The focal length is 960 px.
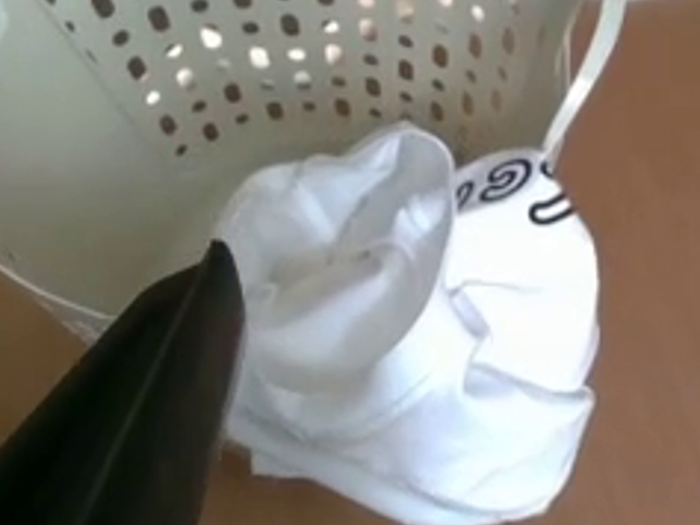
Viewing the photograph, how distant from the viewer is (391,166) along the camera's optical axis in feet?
1.799

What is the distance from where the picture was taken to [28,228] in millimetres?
708

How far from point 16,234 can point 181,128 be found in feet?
0.742

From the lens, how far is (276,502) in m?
0.798

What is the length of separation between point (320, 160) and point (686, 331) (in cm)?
42.6

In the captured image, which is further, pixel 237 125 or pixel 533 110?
pixel 237 125

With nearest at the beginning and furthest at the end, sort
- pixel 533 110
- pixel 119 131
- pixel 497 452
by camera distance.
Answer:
pixel 497 452, pixel 533 110, pixel 119 131

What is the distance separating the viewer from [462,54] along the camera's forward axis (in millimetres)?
765

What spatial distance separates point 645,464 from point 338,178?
1.294ft

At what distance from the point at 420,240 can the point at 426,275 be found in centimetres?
2.3

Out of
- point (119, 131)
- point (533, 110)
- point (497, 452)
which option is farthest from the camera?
point (119, 131)

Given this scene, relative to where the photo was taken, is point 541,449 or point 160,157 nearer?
point 541,449

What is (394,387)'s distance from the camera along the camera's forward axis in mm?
456

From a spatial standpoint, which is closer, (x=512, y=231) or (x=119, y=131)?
(x=512, y=231)

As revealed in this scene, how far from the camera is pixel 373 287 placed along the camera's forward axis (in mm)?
500

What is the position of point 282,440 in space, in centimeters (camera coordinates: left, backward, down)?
(3.2, -50.3, 9.2)

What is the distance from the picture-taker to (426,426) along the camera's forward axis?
46.0 centimetres

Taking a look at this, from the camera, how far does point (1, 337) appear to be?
905mm

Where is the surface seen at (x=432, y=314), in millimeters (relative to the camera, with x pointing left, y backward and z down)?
(-42, -463, 25)

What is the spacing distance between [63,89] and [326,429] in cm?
41.5

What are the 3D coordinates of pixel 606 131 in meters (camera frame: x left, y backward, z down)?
(-0.262, -0.956, -0.134)

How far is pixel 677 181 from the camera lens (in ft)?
2.996

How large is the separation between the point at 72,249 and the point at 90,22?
168 mm
